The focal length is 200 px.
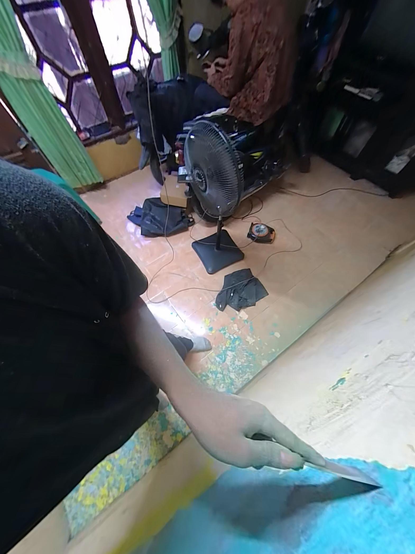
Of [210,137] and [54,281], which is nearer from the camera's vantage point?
[54,281]

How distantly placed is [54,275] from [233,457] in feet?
0.78

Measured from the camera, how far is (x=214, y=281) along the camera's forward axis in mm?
1631

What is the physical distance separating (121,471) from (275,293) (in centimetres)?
148.9

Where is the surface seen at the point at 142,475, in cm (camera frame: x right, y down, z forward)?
(-35.8, 110.1, 110.3)

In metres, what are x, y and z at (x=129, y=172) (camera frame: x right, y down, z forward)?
(-0.783, -1.054, 2.002)

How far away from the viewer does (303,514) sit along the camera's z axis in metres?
0.24

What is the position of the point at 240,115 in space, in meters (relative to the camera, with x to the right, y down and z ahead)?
(0.232, -1.119, 1.378)

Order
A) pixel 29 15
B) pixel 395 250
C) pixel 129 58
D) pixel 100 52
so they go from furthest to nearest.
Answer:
pixel 395 250 → pixel 129 58 → pixel 100 52 → pixel 29 15

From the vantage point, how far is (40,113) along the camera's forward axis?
4.328ft

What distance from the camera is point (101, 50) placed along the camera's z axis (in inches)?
52.09

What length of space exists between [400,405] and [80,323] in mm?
427

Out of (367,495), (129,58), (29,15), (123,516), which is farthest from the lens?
(129,58)

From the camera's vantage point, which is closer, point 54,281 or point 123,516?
point 54,281

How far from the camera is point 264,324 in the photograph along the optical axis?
4.888ft

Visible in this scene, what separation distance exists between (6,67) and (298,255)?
2272 millimetres

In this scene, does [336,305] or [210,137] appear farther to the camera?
[336,305]

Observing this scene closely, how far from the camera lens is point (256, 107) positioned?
134.2cm

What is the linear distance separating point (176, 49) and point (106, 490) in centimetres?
284.0

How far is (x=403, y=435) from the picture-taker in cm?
23.7

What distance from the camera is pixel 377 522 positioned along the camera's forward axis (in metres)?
0.18

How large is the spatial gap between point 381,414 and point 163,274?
1514 mm

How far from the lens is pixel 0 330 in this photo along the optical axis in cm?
13.6
